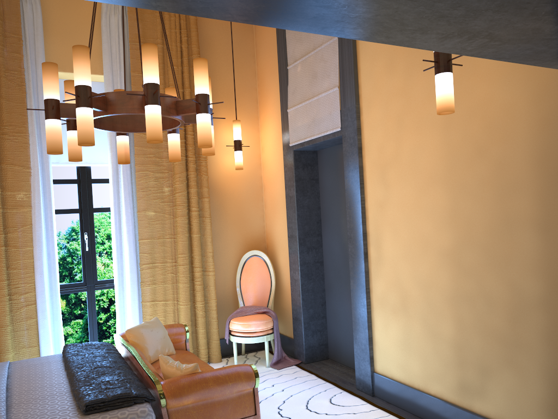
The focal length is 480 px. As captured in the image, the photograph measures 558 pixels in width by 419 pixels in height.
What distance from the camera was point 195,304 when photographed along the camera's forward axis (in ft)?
16.4

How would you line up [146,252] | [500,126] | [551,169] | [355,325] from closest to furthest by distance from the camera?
1. [551,169]
2. [500,126]
3. [355,325]
4. [146,252]

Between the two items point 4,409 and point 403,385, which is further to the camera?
point 403,385

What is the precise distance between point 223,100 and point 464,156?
10.2ft

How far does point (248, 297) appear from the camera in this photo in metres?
5.25

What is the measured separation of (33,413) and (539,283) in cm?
278

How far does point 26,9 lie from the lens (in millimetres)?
4415

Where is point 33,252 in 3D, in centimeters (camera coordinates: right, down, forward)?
(-222, 29, 436)

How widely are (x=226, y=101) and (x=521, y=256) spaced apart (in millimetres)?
3662

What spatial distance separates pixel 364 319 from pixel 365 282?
0.31 metres

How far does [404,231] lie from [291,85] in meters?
2.07

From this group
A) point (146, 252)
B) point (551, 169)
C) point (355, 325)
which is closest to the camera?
point (551, 169)

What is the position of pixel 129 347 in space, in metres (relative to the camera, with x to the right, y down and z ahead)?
(-1.06, 0.90, 3.42)

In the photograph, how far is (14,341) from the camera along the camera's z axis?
4278 mm

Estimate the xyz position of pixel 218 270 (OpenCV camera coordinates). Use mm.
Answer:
(-664, 558, 5328)

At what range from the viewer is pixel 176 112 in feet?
9.76

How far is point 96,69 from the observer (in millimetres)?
4780

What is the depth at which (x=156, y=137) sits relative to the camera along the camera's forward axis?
2626mm

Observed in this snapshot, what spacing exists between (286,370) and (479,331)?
2.19 m

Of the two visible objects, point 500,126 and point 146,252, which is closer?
point 500,126

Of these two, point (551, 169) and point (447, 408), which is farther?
point (447, 408)

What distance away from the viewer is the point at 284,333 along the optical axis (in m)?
5.33

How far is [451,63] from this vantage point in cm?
244
